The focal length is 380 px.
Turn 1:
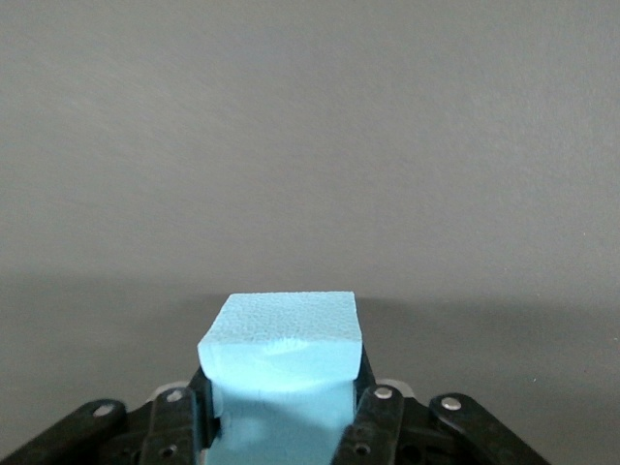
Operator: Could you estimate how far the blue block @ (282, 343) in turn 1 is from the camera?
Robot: Roughly 0.126 meters.
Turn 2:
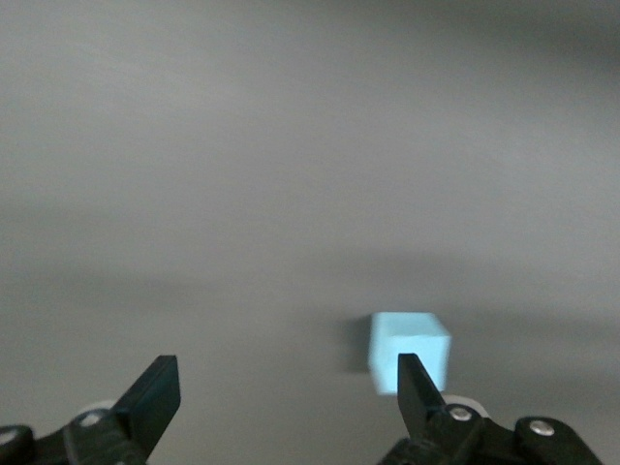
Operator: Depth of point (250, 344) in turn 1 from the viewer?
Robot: The depth is 0.125 meters.
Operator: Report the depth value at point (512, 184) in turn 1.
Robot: Roughly 0.208 meters from the viewpoint.
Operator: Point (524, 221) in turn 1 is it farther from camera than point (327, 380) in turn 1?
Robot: yes
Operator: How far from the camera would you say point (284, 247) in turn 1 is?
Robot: Roughly 0.211 meters.
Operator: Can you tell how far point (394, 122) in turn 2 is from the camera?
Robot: Around 0.370 meters.
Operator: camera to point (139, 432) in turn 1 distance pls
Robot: Roughly 0.108 meters from the viewpoint.
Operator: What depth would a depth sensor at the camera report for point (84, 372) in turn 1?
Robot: 0.217 meters, roughly.
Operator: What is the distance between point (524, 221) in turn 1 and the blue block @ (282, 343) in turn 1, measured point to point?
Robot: About 0.160 meters apart.
